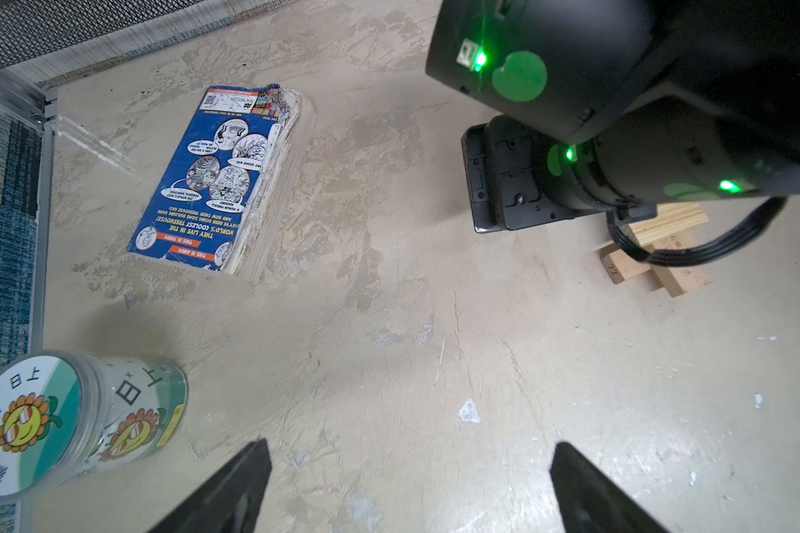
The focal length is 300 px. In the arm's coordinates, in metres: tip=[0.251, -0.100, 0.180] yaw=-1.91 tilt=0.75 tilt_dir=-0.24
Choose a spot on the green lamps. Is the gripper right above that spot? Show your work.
Green lamps: at (481, 59)
Going straight down, the gripper lands at: (425, 378)
Gap right in the image ≈ 0.024 m
Gap up in the image ≈ 0.098 m
Image right, in the arm's axes = (cos(yaw), sin(yaw)) = (cos(-1.91), sin(-1.91)) = (-0.333, -0.943)
Image up, in the arm's axes = (-sin(yaw), cos(yaw)) = (0.943, -0.333)
Move = gap right * image right + gap up * image up = 0.024 * (-0.333, -0.943) + 0.098 * (0.943, -0.333) = (0.084, -0.055) m
New position = tip + move = (0.251, -0.100) + (0.084, -0.055) = (0.335, -0.155) m
Length of the move = sqrt(0.084^2 + (-0.055)^2) = 0.100 m
Lined up (within 0.02 m)? 0.100 >= 0.02, so no
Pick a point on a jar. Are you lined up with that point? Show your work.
Jar: at (68, 417)
Going straight down, the gripper lands at: (425, 378)
Gap right in the image ≈ -0.222 m
Gap up in the image ≈ -0.016 m
Image right, in the arm's axes = (cos(yaw), sin(yaw)) = (cos(-1.91), sin(-1.91)) = (-0.333, -0.943)
Image up, in the arm's axes = (-sin(yaw), cos(yaw)) = (0.943, -0.333)
Move = gap right * image right + gap up * image up = -0.222 * (-0.333, -0.943) + (-0.016) * (0.943, -0.333) = (0.059, 0.215) m
New position = tip + move = (0.251, -0.100) + (0.059, 0.215) = (0.310, 0.115) m
Length of the move = sqrt(0.059^2 + 0.215^2) = 0.223 m
Lined up (within 0.02 m)? 0.223 >= 0.02, so no
